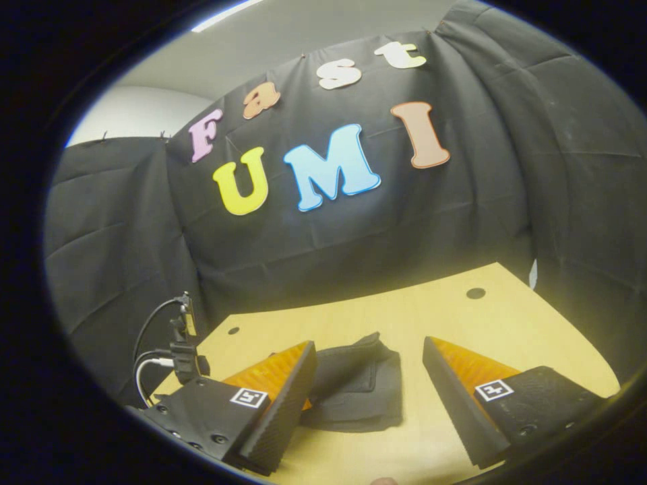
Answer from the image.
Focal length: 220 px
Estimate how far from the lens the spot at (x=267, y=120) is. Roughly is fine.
It's about 82 centimeters away.

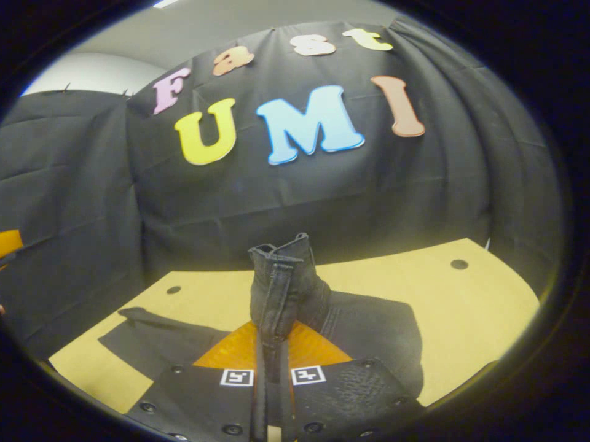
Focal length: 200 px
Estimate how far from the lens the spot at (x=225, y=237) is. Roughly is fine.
It's about 77 centimeters away.

